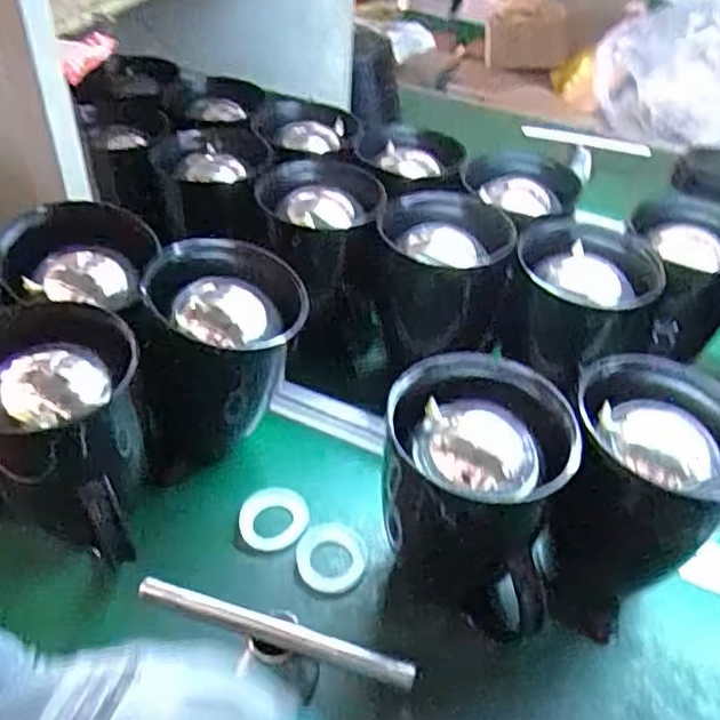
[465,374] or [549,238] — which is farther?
[549,238]

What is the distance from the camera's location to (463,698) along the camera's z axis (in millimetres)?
516

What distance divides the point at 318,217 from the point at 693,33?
1588mm

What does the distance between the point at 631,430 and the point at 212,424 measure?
0.348 meters

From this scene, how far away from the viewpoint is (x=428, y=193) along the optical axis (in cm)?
71.4

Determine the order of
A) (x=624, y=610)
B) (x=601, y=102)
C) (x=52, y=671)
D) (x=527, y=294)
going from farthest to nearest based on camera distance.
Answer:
(x=601, y=102)
(x=527, y=294)
(x=624, y=610)
(x=52, y=671)

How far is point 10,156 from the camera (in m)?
0.704

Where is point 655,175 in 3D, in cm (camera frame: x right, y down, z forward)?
(50.2, -31.4, 118.9)

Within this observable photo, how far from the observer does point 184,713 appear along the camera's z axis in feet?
1.088

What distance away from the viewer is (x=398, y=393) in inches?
19.91

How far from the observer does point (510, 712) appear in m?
0.513

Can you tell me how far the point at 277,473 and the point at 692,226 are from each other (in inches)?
19.22

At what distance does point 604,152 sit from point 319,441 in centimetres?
77.6

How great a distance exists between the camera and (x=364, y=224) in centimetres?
65.5

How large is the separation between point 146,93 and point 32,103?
0.981 ft

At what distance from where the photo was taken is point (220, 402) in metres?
0.604

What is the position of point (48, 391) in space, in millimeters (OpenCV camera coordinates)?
(-228, 23, 511)

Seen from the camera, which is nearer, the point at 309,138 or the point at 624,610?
the point at 624,610

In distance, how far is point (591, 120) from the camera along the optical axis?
1.799 meters

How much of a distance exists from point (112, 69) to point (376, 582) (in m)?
0.734

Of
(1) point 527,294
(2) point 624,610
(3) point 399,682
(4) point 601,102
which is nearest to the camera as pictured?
(3) point 399,682

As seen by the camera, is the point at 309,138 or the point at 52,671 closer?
the point at 52,671

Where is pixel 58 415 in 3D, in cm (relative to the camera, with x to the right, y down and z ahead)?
(-21.5, 4.0, 49.8)
